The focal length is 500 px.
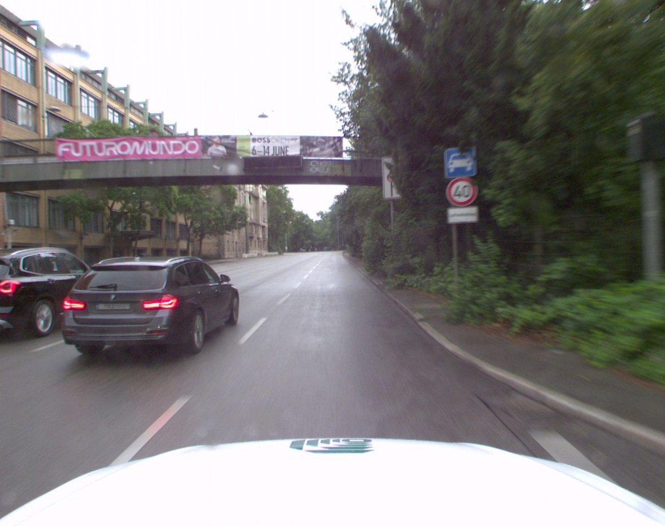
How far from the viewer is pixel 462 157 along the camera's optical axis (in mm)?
10431

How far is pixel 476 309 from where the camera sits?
923 cm

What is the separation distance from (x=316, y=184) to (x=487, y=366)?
61.4 ft

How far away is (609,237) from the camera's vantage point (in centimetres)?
857

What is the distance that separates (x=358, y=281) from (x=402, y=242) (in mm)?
5957

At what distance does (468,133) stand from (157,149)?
14.4 m

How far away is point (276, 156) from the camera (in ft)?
70.0

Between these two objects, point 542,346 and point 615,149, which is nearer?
point 542,346

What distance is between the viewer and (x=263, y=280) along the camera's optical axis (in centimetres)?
2506

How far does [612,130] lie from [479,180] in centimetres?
275

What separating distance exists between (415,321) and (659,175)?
16.4 ft

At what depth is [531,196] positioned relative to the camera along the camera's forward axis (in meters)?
8.56

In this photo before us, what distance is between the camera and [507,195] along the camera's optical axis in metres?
9.15

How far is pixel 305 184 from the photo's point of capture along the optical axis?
78.6ft

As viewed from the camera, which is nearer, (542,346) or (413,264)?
(542,346)

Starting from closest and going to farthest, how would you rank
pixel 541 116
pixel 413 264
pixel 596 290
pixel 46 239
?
pixel 596 290 < pixel 541 116 < pixel 413 264 < pixel 46 239

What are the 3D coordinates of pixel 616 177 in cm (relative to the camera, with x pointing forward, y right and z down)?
(803, 451, -136)

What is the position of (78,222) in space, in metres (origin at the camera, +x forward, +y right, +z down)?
(49.53, -25.31, -4.02)

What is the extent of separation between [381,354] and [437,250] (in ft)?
23.3

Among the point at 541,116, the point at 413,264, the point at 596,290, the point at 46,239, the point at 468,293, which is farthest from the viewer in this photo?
the point at 46,239

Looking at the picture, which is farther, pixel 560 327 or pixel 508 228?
pixel 508 228

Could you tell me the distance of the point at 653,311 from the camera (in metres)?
5.82

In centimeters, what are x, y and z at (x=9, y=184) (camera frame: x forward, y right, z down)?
(2075, -1357, -329)
